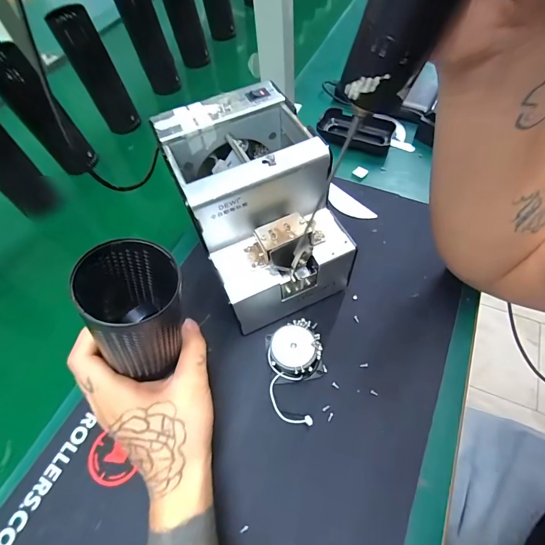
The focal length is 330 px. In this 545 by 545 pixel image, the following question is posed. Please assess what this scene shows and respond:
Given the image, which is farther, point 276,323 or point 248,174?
point 276,323

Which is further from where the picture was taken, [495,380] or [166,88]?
[495,380]

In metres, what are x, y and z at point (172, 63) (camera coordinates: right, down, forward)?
(-0.187, -0.390, 0.620)

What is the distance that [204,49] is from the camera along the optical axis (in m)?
0.685

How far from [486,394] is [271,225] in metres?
1.066

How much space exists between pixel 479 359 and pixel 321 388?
99.5cm

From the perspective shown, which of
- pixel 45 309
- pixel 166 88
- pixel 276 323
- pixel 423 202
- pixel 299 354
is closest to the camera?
pixel 299 354

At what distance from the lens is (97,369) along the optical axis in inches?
8.86

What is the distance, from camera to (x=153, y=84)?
0.628 meters

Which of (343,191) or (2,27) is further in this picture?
(2,27)

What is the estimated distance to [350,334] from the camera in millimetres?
341

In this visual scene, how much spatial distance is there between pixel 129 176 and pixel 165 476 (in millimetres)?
571

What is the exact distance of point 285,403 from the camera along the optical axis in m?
0.305

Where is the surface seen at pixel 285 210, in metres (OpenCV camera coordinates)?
(0.013, -0.058, 0.312)

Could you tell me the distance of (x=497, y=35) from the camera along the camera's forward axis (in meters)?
0.141

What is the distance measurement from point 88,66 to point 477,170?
21.68 inches

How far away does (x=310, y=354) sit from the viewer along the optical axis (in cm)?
30.4

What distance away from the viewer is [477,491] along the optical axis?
1.234 ft

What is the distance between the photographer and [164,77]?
0.624 meters

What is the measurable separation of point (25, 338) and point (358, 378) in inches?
19.91

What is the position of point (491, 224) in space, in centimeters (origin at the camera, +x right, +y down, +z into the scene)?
(15.9, -3.5, 24.2)

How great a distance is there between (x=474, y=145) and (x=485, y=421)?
388mm

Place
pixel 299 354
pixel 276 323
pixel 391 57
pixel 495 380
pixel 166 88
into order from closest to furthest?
pixel 391 57 → pixel 299 354 → pixel 276 323 → pixel 166 88 → pixel 495 380
